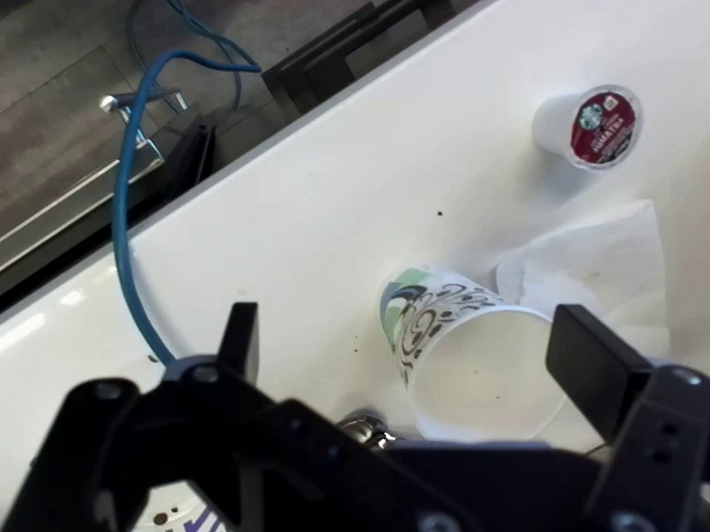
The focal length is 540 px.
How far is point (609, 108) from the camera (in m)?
0.308
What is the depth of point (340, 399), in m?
0.400
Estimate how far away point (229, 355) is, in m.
0.126
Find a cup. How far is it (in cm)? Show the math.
Location: (587, 123)
Edge pixels: (580, 93), (598, 170)
Size in pixels = √((598 − 580)² + (170 − 93)²) = 79 px
True size ≈ 4.7 cm
Depth = focal length × true size / size in pixels = 540 × 4.7 / 79 = 32.1 cm
